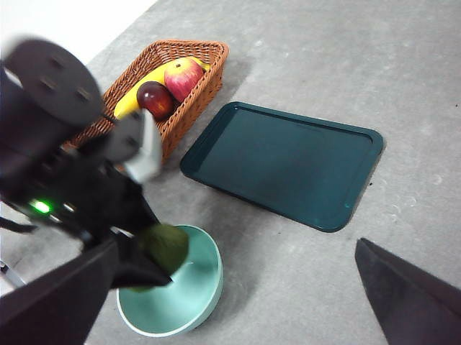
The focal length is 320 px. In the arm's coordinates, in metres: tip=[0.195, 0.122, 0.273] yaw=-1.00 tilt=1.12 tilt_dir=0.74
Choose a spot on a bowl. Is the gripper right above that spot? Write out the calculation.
Bowl: pixel (194, 301)
Where the gripper would land: below the picture
Gap right in the picture ≈ -0.128 m
Gap up in the picture ≈ 0.074 m
Picture right, in the arm's axes = (cos(yaw), sin(yaw)) = (cos(-1.00), sin(-1.00)) = (0.540, -0.841)
Picture up, in the arm's axes = (-sin(yaw), cos(yaw)) = (0.841, 0.540)
Move = gap right * picture right + gap up * picture up = -0.128 * (0.540, -0.841) + 0.074 * (0.841, 0.540) = (-0.007, 0.148) m
New position = tip + move = (0.195, 0.122) + (-0.007, 0.148) = (0.188, 0.270) m
Distance to move = sqrt((-0.007)^2 + 0.148^2) = 0.148 m
Lined up (within 0.02 m)? 0.148 >= 0.02, so no
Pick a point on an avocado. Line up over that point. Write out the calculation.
Avocado: pixel (163, 246)
Where the gripper would land: below the picture
Gap right in the picture ≈ -0.112 m
Gap up in the picture ≈ 0.084 m
Picture right, in the arm's axes = (cos(yaw), sin(yaw)) = (cos(-1.00), sin(-1.00)) = (0.540, -0.841)
Picture up, in the arm's axes = (-sin(yaw), cos(yaw)) = (0.841, 0.540)
Move = gap right * picture right + gap up * picture up = -0.112 * (0.540, -0.841) + 0.084 * (0.841, 0.540) = (0.010, 0.140) m
New position = tip + move = (0.195, 0.122) + (0.010, 0.140) = (0.205, 0.262) m
Distance to move = sqrt(0.010^2 + 0.140^2) = 0.140 m
Lined up before the move (within 0.02 m)? 0.140 >= 0.02, so no
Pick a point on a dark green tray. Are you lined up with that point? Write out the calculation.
Dark green tray: pixel (284, 162)
Where the gripper would land: below the picture
Gap right in the picture ≈ -0.006 m
Gap up in the picture ≈ 0.253 m
Picture right, in the arm's axes = (cos(yaw), sin(yaw)) = (cos(-1.00), sin(-1.00)) = (0.540, -0.841)
Picture up, in the arm's axes = (-sin(yaw), cos(yaw)) = (0.841, 0.540)
Move = gap right * picture right + gap up * picture up = -0.006 * (0.540, -0.841) + 0.253 * (0.841, 0.540) = (0.210, 0.142) m
New position = tip + move = (0.195, 0.122) + (0.210, 0.142) = (0.405, 0.264) m
Distance to move = sqrt(0.210^2 + 0.142^2) = 0.254 m
Lined up (within 0.02 m)? 0.254 >= 0.02, so no
